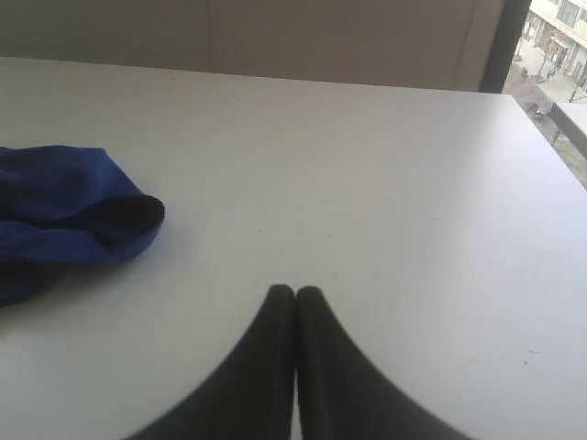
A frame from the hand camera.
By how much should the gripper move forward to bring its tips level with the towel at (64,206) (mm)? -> 262
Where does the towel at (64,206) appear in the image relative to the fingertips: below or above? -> above
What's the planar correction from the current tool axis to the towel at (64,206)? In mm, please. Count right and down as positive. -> -191, 63
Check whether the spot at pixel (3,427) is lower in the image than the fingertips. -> yes
